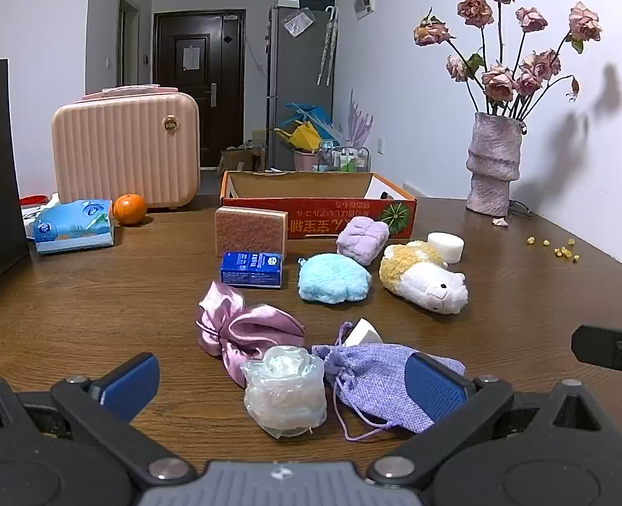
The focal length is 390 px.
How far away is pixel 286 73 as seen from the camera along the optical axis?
118.37 inches

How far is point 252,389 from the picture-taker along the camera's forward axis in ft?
0.799

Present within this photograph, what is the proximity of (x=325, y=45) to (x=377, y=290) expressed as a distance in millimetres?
3077

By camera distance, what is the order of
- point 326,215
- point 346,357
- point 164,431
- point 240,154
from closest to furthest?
1. point 164,431
2. point 346,357
3. point 326,215
4. point 240,154

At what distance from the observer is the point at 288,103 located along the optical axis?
310.1 cm

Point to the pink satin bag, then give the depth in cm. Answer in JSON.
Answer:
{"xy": [242, 326], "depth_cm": 31.2}

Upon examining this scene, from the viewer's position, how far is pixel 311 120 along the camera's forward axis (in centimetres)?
275.2

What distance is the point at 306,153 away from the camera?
2.882 meters

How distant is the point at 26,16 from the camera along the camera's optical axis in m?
1.934

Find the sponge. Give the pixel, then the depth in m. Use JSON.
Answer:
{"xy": [251, 231], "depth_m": 0.522}

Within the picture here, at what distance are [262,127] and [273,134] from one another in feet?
5.807

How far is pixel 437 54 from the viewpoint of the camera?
4.700 ft

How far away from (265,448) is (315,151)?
260.9 cm

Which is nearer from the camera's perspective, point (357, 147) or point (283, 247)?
point (283, 247)

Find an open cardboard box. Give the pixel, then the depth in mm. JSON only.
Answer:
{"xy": [315, 204], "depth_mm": 608}

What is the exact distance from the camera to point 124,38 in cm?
331.0

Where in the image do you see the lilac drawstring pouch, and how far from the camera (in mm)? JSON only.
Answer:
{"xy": [375, 386], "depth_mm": 287}

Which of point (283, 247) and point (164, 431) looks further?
point (283, 247)

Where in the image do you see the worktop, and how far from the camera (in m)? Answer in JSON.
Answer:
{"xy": [53, 307], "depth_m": 0.387}

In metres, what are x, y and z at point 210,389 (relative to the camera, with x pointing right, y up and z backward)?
(-0.084, -0.115, -0.302)

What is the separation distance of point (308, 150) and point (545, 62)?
90.68 inches

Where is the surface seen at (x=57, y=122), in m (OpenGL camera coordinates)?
(-0.490, 0.260, -0.605)
